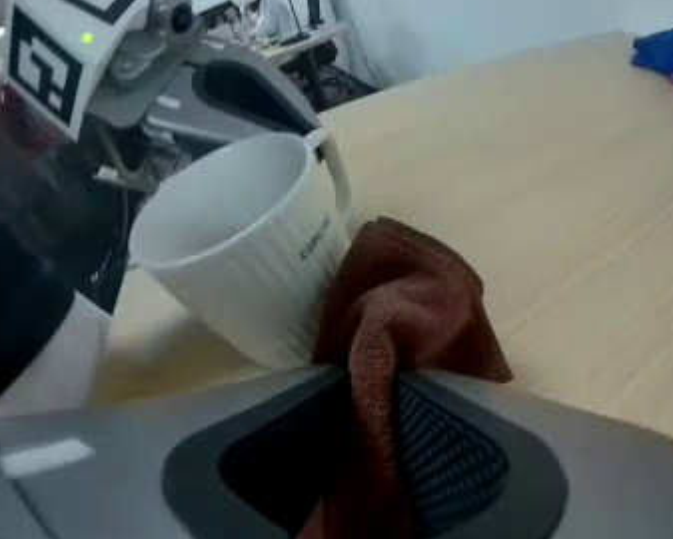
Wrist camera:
- pixel of the mug: column 240, row 242
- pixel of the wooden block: wooden block not found
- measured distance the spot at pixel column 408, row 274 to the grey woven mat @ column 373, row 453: can't see any grey woven mat
- cloth position in the image: column 400, row 312
